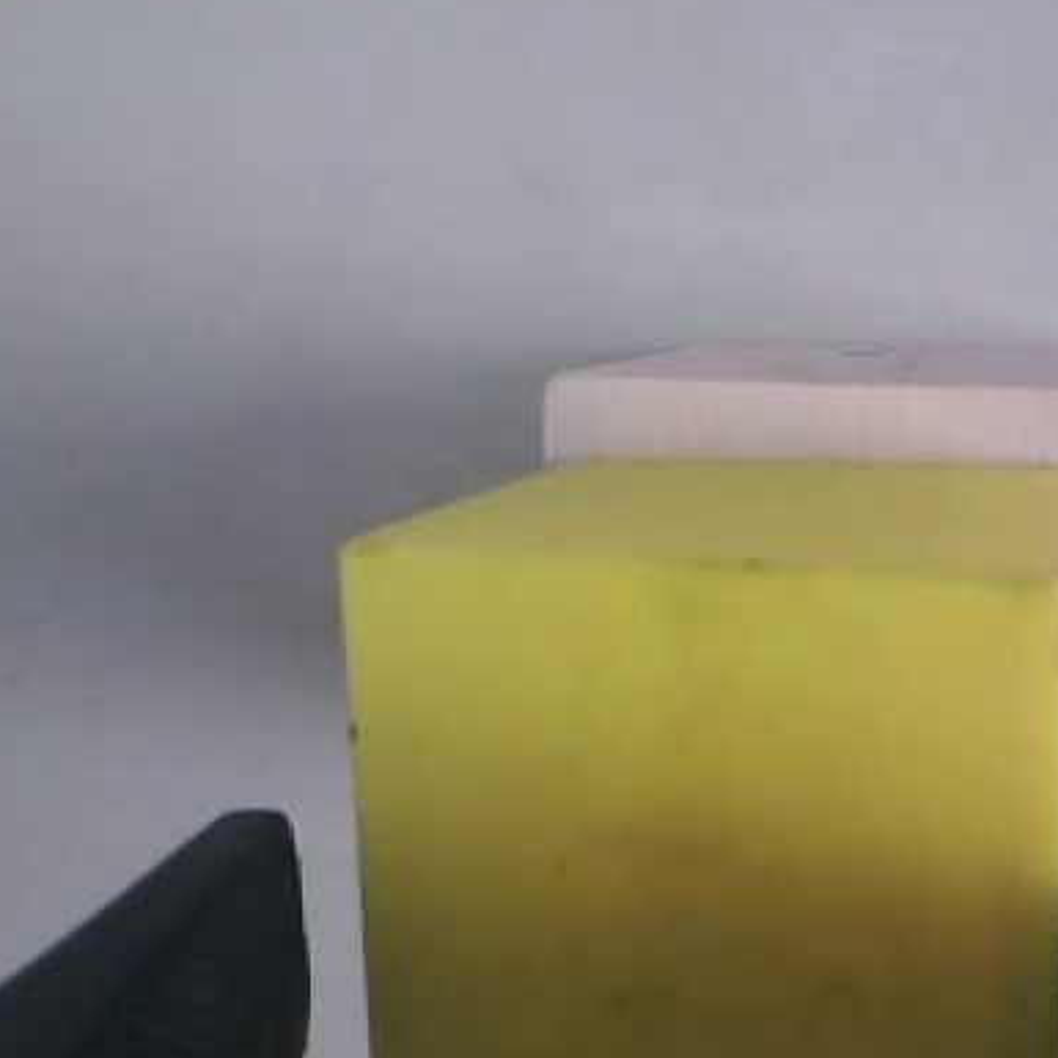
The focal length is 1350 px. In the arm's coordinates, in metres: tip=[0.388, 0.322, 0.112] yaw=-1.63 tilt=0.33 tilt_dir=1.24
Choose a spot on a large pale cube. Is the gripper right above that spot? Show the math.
Large pale cube: pixel (976, 454)
Spot straight below the gripper: (688, 909)
Error right in the image ≈ 0.018 m
Error up in the image ≈ 0.032 m
Image right, in the arm's axes = (cos(yaw), sin(yaw)) = (cos(-1.63), sin(-1.63)) = (-0.059, -0.998)
Image up, in the arm's axes = (-sin(yaw), cos(yaw)) = (0.998, -0.059)
Move = error right · image right + error up · image up = 0.018 · (-0.059, -0.998) + 0.032 · (0.998, -0.059) = (0.031, -0.020) m
Target = tip + move = (0.388, 0.322) + (0.031, -0.020) = (0.419, 0.302) m
Distance to move = √(0.031² + (-0.020)²) = 0.037 m
Lined up (within 0.02 m)? 0.037 ≥ 0.02, so no
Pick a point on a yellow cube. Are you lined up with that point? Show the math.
Yellow cube: pixel (715, 853)
Spot straight below the gripper: (688, 909)
Error right in the image ≈ 0.004 m
Error up in the image ≈ 0.011 m
Image right, in the arm's axes = (cos(yaw), sin(yaw)) = (cos(-1.63), sin(-1.63)) = (-0.059, -0.998)
Image up, in the arm's axes = (-sin(yaw), cos(yaw)) = (0.998, -0.059)
Move = error right · image right + error up · image up = 0.004 · (-0.059, -0.998) + 0.011 · (0.998, -0.059) = (0.011, -0.005) m
Target = tip + move = (0.388, 0.322) + (0.011, -0.005) = (0.399, 0.317) m
Distance to move = √(0.011² + (-0.005)²) = 0.012 m
Lined up (within 0.02 m)? 0.012 < 0.02, so yes
